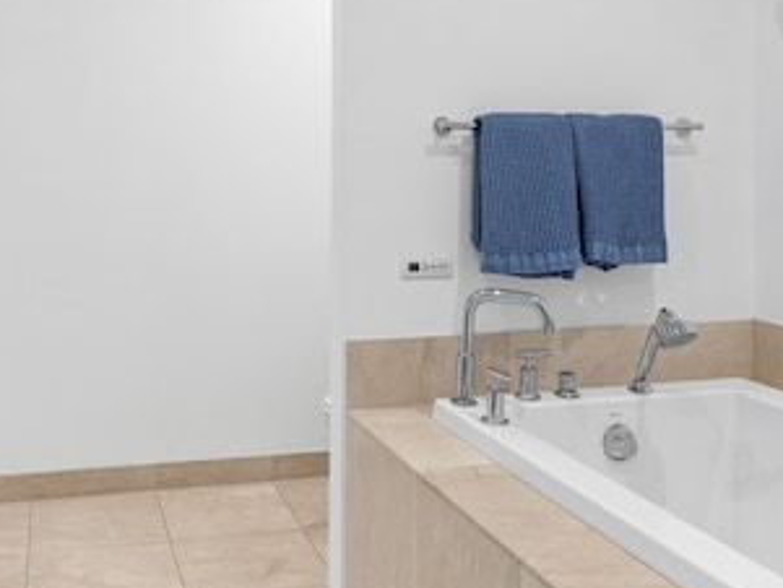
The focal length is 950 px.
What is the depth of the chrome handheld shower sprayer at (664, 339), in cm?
231.6
